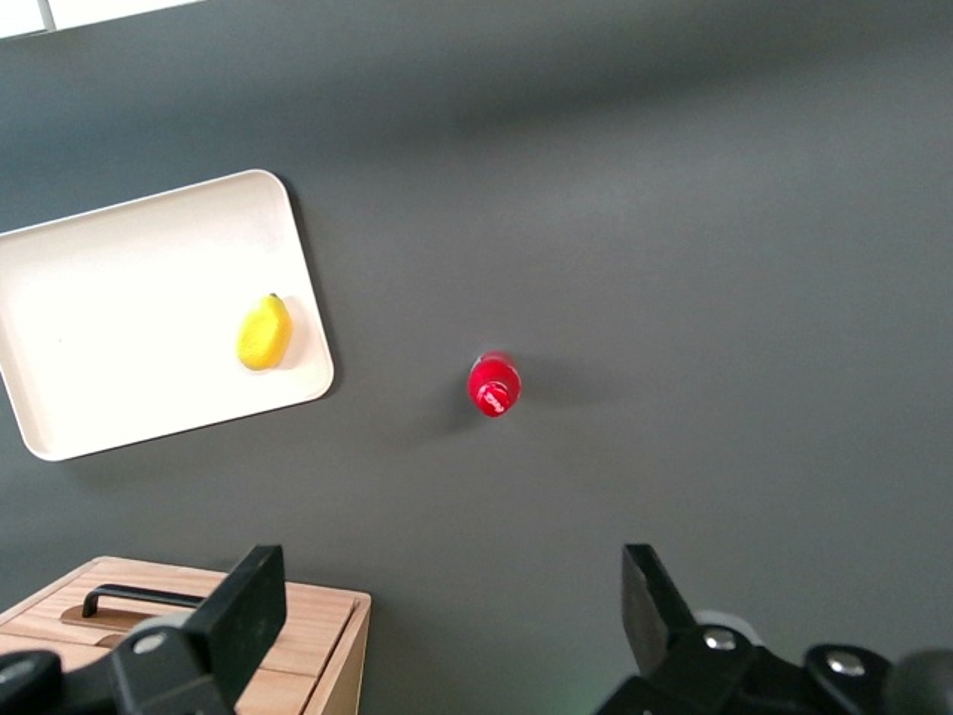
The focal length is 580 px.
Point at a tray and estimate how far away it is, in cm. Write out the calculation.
Position in the image: (127, 298)
Endpoints: (124, 202), (182, 429)
Span in the image = √((182 - 124)² + (429 - 202)²) = 234 px
True span ≈ 26.8 cm
Distance = focal length × true span / span in the image = 580 × 26.8 / 234 = 66.4 cm
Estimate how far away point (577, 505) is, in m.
0.69
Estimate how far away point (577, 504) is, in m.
0.69
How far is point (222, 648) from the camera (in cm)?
11.0
